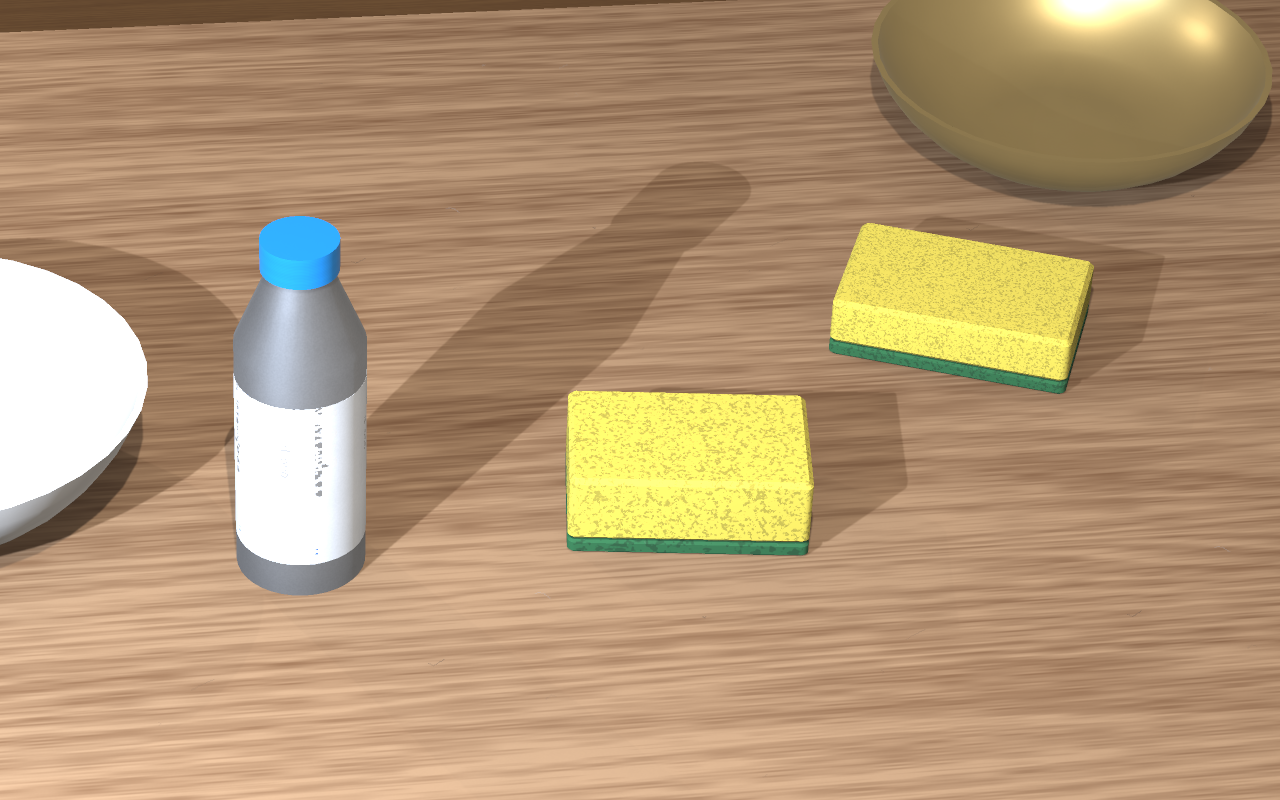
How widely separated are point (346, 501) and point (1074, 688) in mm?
287

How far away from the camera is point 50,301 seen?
1.617 m

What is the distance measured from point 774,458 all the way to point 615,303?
0.171m

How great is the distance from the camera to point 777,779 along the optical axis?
57.77 inches

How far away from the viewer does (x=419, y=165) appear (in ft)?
5.891

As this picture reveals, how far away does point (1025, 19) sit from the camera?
1.886 metres

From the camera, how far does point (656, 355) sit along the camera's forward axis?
1.684 m

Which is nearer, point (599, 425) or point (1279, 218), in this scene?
point (599, 425)

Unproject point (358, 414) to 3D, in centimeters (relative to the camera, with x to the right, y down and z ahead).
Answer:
(-10.6, 0.5, 150.9)

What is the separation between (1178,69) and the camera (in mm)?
1863

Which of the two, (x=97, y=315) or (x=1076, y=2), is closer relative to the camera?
(x=97, y=315)

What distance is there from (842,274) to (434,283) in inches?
7.01

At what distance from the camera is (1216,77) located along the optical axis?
1847mm

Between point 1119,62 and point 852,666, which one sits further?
point 1119,62

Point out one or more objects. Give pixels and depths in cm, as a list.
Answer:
- sponge (688,473): 155.8 cm

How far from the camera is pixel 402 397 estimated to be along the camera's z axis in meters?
1.651

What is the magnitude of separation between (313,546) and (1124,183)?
439mm

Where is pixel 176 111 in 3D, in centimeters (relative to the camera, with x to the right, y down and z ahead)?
(-21.2, -13.2, 182.3)
